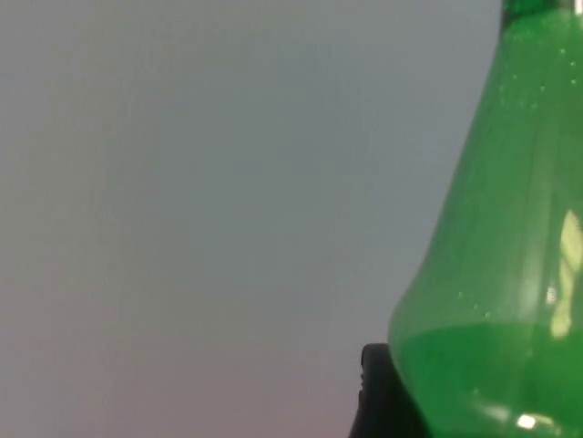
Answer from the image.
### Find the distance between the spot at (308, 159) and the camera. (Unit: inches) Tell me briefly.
The camera is 10.9 inches from the spot at (308, 159).

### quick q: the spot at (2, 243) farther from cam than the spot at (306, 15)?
No

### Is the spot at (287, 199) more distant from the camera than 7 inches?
Yes

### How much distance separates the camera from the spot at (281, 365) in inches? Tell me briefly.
That's 11.3 inches.

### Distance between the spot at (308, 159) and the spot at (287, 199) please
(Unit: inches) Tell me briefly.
approx 0.9 inches

